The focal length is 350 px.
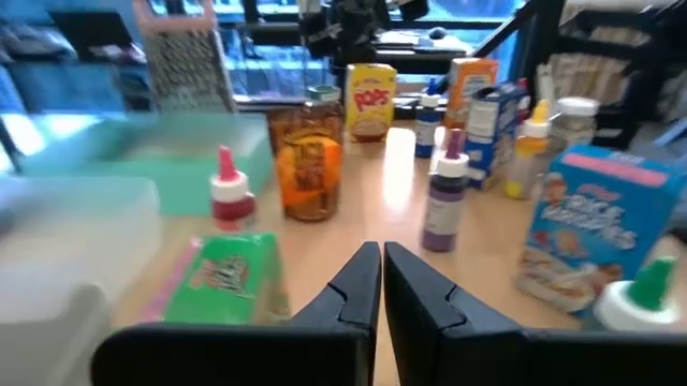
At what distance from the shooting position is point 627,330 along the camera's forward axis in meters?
0.165

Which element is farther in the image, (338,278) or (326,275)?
(326,275)

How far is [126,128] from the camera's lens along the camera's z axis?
0.535m

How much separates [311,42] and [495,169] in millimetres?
321

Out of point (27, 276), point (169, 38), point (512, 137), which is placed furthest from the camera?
point (169, 38)

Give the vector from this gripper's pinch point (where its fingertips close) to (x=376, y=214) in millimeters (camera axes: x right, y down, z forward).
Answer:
(24, 2, 295)

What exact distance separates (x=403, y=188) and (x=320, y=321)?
40.9 centimetres

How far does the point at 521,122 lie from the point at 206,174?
41.5cm

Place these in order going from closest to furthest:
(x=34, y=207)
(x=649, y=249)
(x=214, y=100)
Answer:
(x=649, y=249) < (x=34, y=207) < (x=214, y=100)

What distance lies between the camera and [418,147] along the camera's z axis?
54.4 centimetres

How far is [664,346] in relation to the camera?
1.36 inches

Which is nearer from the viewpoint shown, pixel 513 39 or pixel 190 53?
pixel 190 53

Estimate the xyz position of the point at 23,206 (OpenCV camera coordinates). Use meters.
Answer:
(-0.341, 0.010, 0.363)

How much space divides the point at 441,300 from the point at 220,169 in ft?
0.760

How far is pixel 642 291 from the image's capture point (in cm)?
15.9

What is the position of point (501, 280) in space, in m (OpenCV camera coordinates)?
(0.140, 0.076, 0.312)

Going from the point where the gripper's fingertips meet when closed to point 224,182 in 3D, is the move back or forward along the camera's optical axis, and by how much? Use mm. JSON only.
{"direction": "forward", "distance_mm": 157}

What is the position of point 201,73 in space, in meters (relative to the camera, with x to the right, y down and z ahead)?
(-0.237, -0.201, 0.564)

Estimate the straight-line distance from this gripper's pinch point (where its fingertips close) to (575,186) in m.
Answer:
0.200

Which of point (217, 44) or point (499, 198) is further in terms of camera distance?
point (217, 44)

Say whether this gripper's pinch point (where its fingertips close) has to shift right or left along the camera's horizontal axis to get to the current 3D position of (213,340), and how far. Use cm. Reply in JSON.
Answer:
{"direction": "left", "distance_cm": 2.4}

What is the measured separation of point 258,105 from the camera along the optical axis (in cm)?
76.1

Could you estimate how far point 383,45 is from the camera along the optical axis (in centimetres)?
118.4

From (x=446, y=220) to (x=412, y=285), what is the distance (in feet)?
0.870

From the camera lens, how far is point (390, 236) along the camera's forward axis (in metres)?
0.369

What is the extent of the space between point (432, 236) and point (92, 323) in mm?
276

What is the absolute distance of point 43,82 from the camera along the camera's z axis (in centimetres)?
330.2
